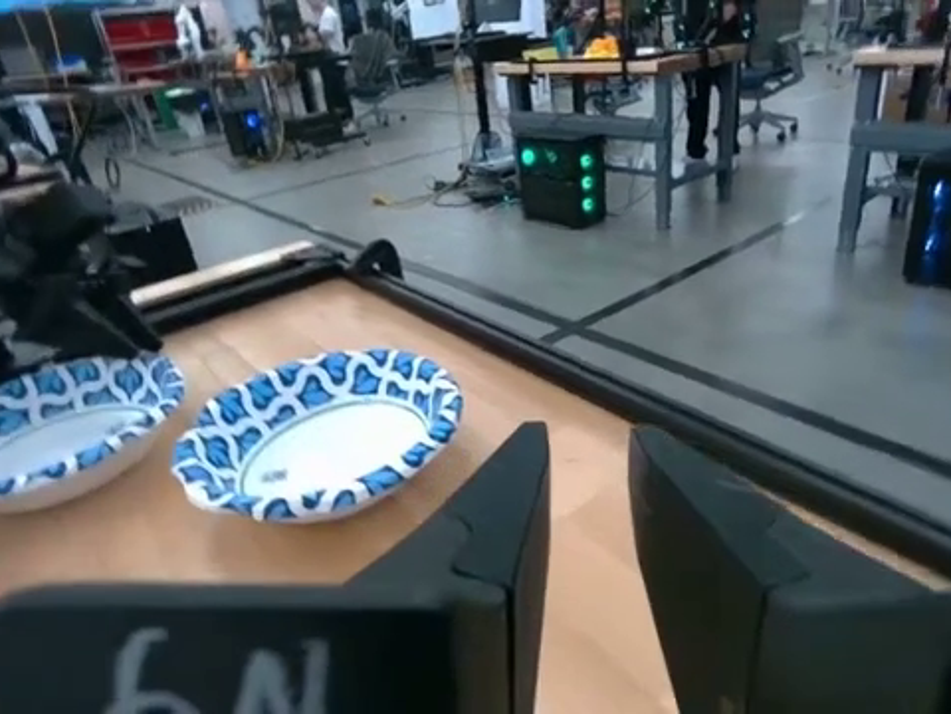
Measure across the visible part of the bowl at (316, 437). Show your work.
Real span ≈ 17.7 cm
Edge pixels: (175, 473), (463, 404)
Span in the image = sqrt((463 - 175)^2 + (473 - 404)^2) = 296 px
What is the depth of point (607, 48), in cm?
353.9
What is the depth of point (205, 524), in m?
0.414
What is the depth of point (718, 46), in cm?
364.1
